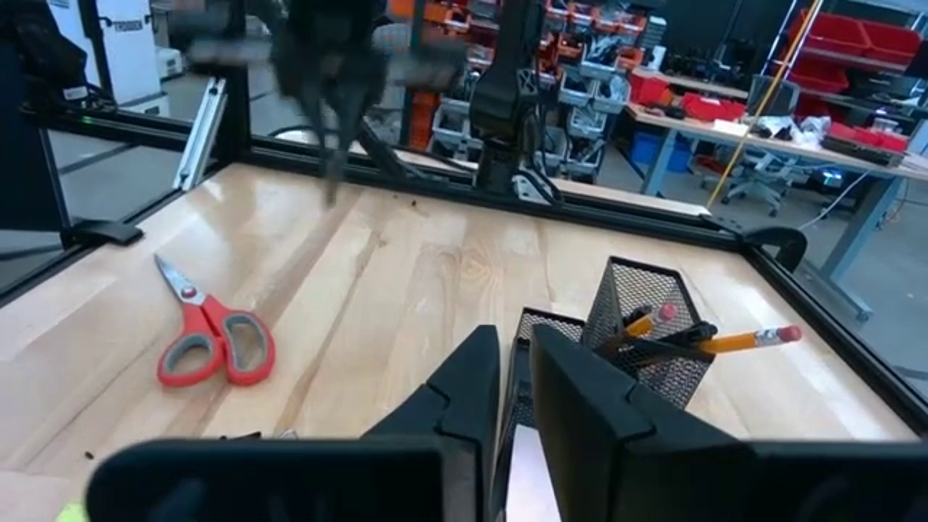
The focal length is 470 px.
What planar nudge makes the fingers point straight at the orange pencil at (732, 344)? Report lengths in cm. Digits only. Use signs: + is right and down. [+11.2, +5.5]
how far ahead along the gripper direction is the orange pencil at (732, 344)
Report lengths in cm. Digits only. 9.3
